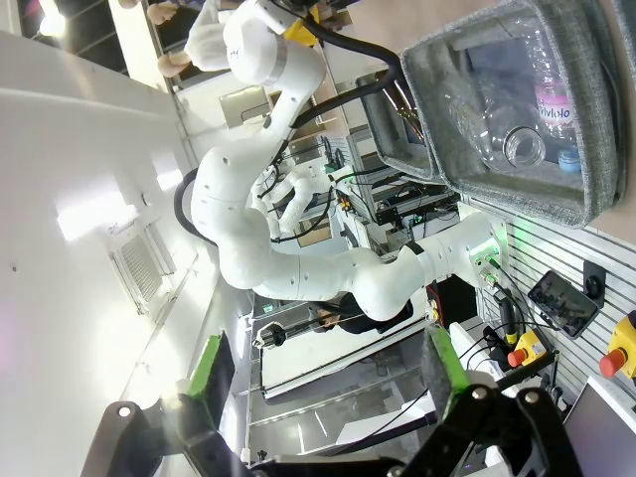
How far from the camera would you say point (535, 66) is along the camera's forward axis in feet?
1.05

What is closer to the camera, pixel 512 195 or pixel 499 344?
pixel 512 195

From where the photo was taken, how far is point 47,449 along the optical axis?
112.5cm

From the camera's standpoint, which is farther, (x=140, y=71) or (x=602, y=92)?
(x=140, y=71)

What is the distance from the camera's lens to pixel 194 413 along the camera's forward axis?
0.10 metres

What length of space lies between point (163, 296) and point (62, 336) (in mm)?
1367

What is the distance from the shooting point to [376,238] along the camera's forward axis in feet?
7.34

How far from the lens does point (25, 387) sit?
1172mm

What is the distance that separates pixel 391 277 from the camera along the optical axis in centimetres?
80.9

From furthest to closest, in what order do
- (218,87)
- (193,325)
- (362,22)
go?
(218,87) > (193,325) > (362,22)

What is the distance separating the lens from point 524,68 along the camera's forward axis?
343 mm

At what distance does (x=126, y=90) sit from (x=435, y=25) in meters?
4.03

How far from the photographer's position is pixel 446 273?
874mm

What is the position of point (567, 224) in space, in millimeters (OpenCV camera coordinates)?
(241, -21, 288)

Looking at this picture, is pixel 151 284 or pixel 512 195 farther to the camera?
pixel 151 284

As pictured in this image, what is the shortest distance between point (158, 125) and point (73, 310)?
10.528ft

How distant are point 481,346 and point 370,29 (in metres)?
0.92

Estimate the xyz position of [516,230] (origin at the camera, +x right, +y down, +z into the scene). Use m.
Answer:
(0.459, -0.037, 0.746)

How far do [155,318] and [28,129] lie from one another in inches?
69.54

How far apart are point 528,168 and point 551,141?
6.2cm

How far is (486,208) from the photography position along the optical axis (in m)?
0.83

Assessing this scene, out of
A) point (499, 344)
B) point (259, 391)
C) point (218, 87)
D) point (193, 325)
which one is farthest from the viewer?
point (218, 87)

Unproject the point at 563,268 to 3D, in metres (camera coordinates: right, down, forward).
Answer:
(0.493, 0.046, 0.602)
